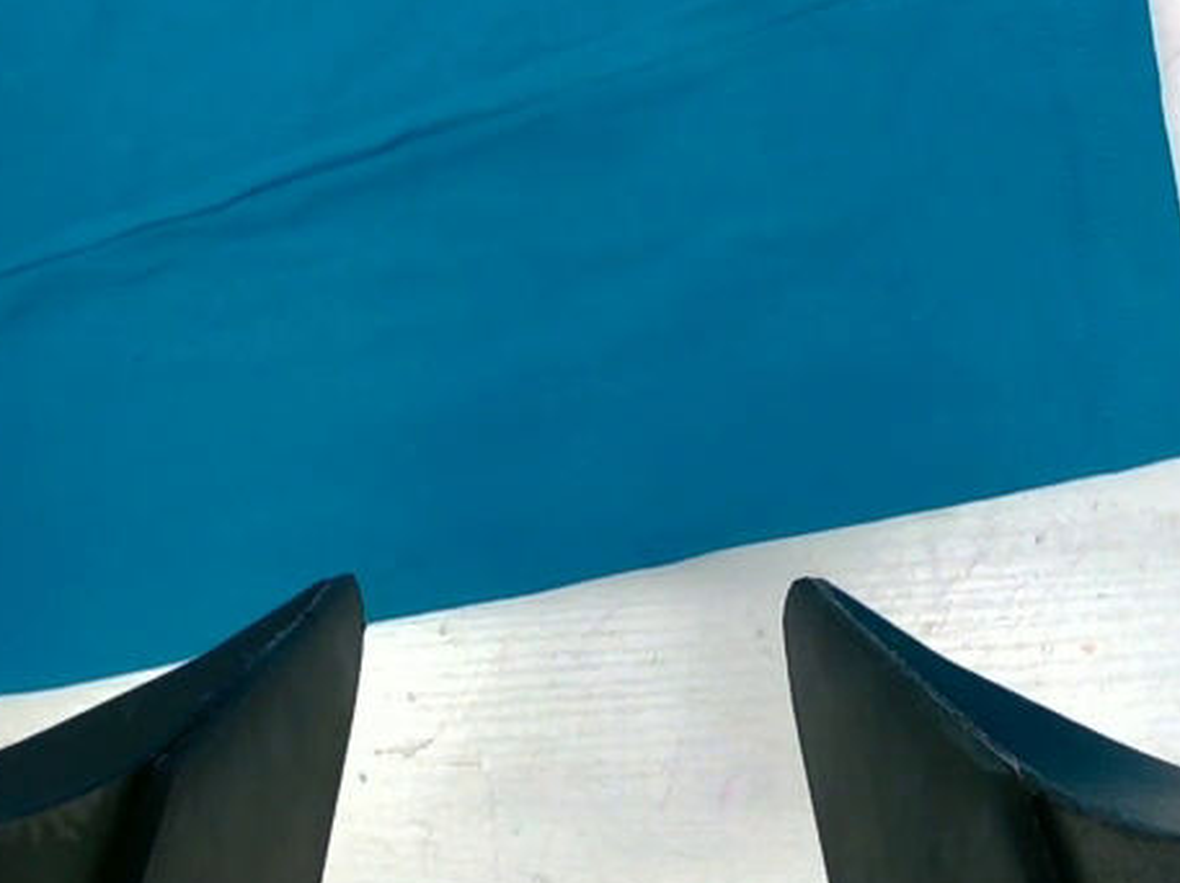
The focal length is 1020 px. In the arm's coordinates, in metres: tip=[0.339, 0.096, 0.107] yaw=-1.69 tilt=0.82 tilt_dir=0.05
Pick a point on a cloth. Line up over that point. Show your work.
Cloth: at (453, 225)
Going straight down, the gripper lands at: (646, 529)
Error right in the image ≈ -0.046 m
Error up in the image ≈ 0.071 m
Image right, in the arm's axes = (cos(yaw), sin(yaw)) = (cos(-1.69), sin(-1.69)) = (-0.119, -0.993)
Image up, in the arm's axes = (-sin(yaw), cos(yaw)) = (0.993, -0.119)
Move = error right × image right + error up × image up = -0.046 × (-0.119, -0.993) + 0.071 × (0.993, -0.119) = (0.076, 0.037) m
New position = tip + move = (0.339, 0.096) + (0.076, 0.037) = (0.415, 0.133) m
Distance to move = √(0.076² + 0.037²) = 0.085 m
Lined up to begin with (within 0.02 m)? 0.085 ≥ 0.02, so no
